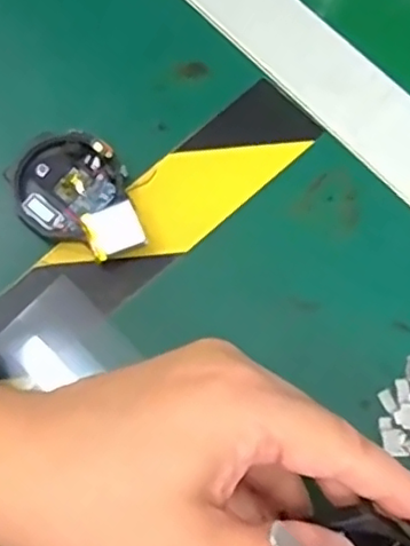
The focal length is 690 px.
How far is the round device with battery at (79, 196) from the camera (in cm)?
30.4
